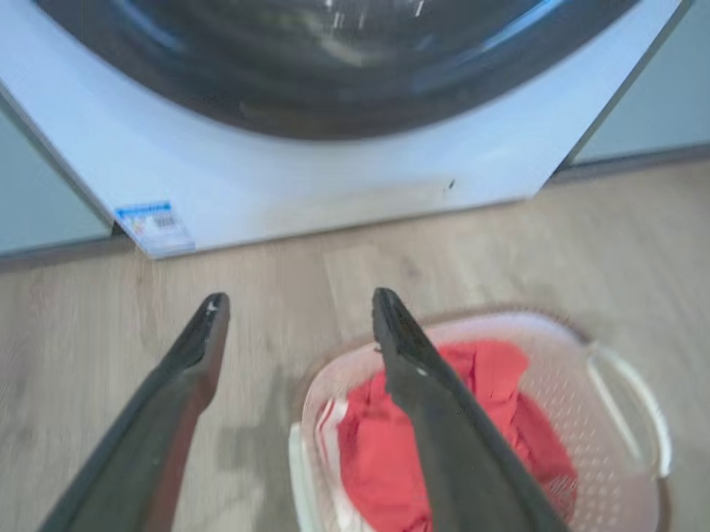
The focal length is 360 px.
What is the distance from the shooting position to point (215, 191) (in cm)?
41.1

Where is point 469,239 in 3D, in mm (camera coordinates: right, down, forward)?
(176, -43, 590)

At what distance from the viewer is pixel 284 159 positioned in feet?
1.28

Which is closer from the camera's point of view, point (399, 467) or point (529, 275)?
point (399, 467)

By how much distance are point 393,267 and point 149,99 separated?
38.5 centimetres

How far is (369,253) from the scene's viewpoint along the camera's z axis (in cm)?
56.5

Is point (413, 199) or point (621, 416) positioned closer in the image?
point (621, 416)

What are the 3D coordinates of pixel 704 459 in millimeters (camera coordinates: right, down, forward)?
(425, 237, 469)

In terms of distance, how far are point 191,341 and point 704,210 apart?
868mm

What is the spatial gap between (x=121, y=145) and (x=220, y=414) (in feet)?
1.09

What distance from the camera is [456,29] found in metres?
0.29

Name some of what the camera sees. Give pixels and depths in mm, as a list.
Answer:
- basket [624,400]: 338 mm

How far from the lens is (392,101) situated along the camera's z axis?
31.9 centimetres

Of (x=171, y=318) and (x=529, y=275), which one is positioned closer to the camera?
(x=171, y=318)

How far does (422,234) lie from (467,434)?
0.53 meters

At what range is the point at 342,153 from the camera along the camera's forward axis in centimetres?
40.4

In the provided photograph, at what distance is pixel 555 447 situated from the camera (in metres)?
0.41

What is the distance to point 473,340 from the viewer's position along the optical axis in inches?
15.97
